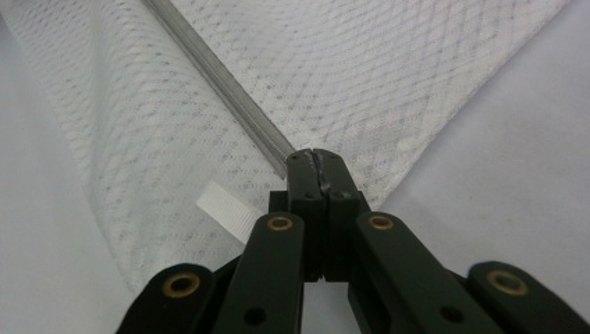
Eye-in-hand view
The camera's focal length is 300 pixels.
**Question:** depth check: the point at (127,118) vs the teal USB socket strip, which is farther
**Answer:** no teal USB socket strip in view

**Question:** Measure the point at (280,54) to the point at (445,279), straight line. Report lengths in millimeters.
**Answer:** about 125 millimetres

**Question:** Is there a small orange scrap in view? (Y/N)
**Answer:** N

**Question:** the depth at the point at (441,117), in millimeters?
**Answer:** about 115 millimetres

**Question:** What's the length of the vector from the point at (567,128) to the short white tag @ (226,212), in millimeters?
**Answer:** about 121 millimetres

